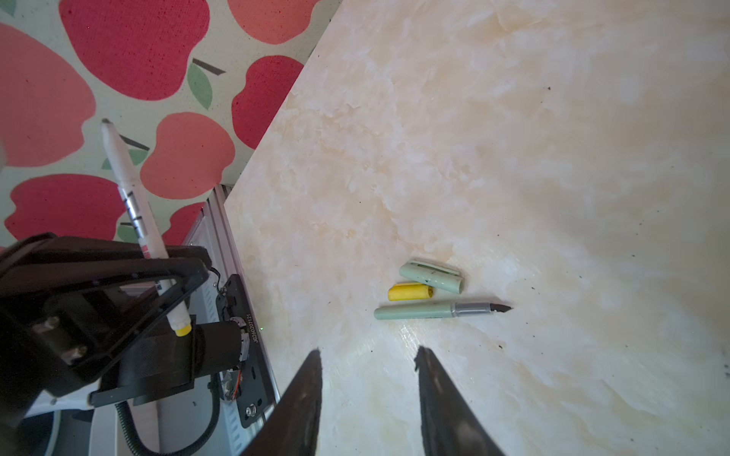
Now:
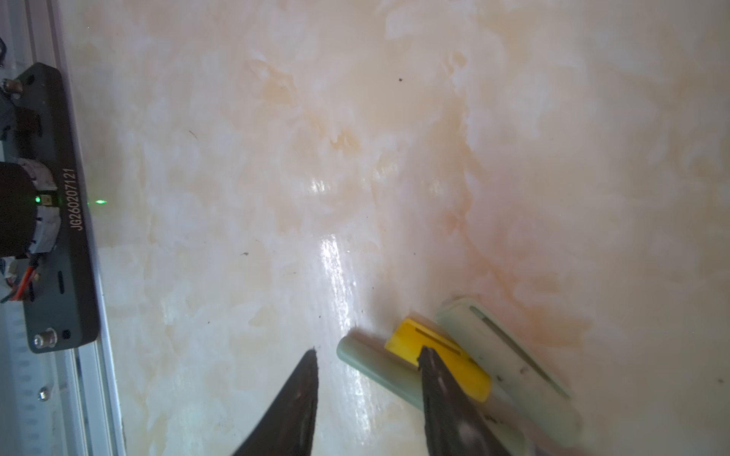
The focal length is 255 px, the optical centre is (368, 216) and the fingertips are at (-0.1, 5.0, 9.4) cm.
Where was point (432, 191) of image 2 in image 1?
[384, 231]
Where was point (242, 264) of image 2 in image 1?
[329, 309]
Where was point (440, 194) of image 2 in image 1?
[387, 230]
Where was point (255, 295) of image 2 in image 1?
[338, 320]
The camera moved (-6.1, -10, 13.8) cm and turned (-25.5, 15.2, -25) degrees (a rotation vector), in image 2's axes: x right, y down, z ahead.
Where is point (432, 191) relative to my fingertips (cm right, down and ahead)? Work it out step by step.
In image 1: (384, 231)
Lens distortion: small
Without the rotation = (384, 231) rotated by (25.5, -15.2, 25) degrees = (333, 105)
Shift in x = 333 - 432 = -99 px
Pixels from centre = 333 - 368 = -35 px
Depth = (focal length * move right - pixels from centre * move ahead) / shift = (255 * (-6.1) - (-35) * 13.8) / (-99) = (-1555.5 - (-483)) / (-99) = -1072.5 / (-99) = 10.8 cm
Right of the camera = (x - centre x) * depth / focal length = (432 - 368) * 10.8 / 255 = 2.7 cm
Down from the camera = (y - centre y) * depth / focal length = (191 - 216) * 10.8 / 255 = -1.1 cm
Offset = (right, down, depth) - fingertips = (2.7, -1.1, 10.8) - (-0.1, 5.0, 9.4) = (2.8, -6.1, 1.4) cm
Would closing now pinch that exact spot? no
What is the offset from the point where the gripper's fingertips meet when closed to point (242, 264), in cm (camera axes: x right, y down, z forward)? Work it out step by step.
In image 1: (329, 309)
Lens distortion: small, but non-square pixels can throw off triangulation
Depth by eye: about 14.5 cm
Right of the camera: about -7.2 cm
Down from the camera: about 2.5 cm
Offset = (right, down, depth) - fingertips = (-7.2, 2.5, 14.5) - (-0.1, 5.0, 9.4) = (-7.1, -2.5, 5.1) cm
Would closing now pinch that exact spot? no
